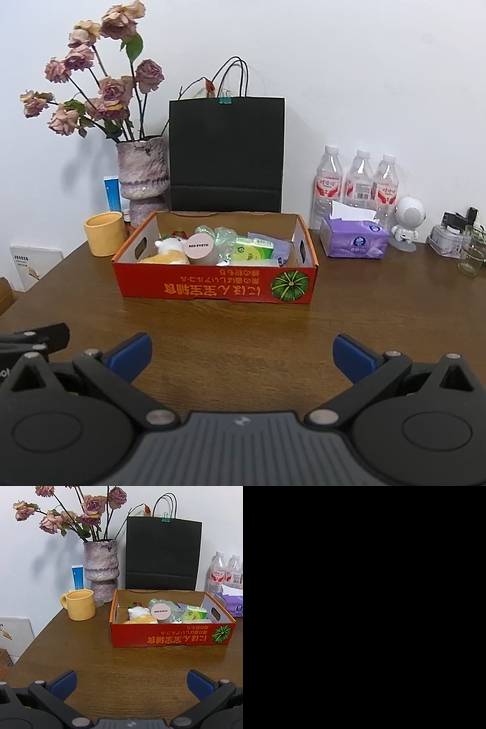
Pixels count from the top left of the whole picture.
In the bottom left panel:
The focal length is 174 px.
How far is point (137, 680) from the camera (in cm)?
33.9
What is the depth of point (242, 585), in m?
0.605
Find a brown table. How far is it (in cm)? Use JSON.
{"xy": [134, 665], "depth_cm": 37.5}
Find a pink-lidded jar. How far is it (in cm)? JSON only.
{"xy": [161, 612], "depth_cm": 46.9}
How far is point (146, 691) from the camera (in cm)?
31.4
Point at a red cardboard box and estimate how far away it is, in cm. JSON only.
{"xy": [171, 636], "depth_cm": 41.2}
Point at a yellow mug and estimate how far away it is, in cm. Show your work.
Location: (80, 607)
Endpoints: (65, 607), (94, 603)
Apparent size = √((94 − 65)² + (607 − 603)²) = 29 px
Real size ≈ 9.5 cm
Depth = focal length × real size / apparent size = 174 × 9.5 / 29 = 57.0 cm
